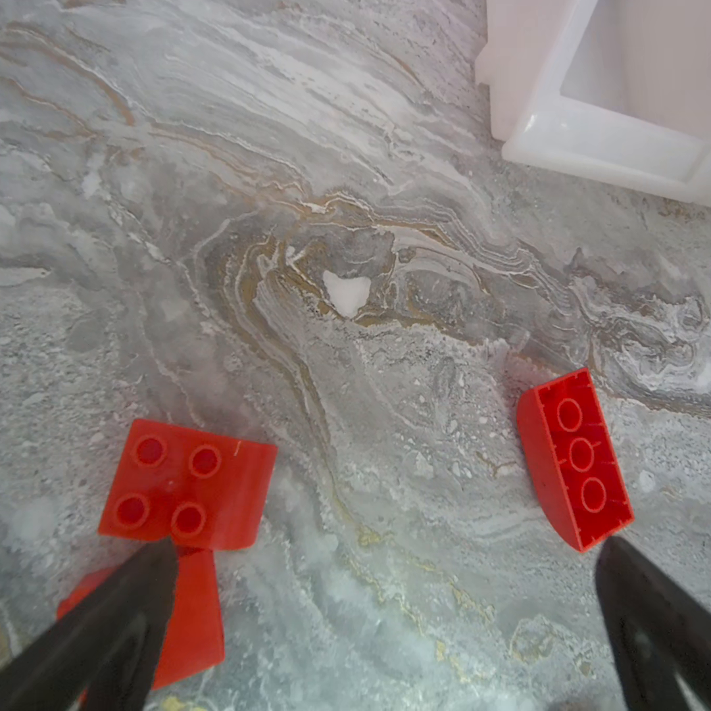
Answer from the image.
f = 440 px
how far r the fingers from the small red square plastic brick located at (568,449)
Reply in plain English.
Distance from the fingertips to the small red square plastic brick located at (568,449): 12.4 cm.
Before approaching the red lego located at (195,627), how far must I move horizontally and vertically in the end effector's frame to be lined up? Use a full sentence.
The gripper should go 5.8 cm to the left and 5.5 cm down.
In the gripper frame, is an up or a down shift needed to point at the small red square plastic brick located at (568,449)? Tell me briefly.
Go down.
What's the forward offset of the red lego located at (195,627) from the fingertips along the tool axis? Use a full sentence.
The axial distance from the jaws to the red lego located at (195,627) is 2.0 cm.
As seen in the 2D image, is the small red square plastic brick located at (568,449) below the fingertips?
No.
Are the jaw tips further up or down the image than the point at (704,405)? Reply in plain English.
In the image, the jaw tips appear further down.
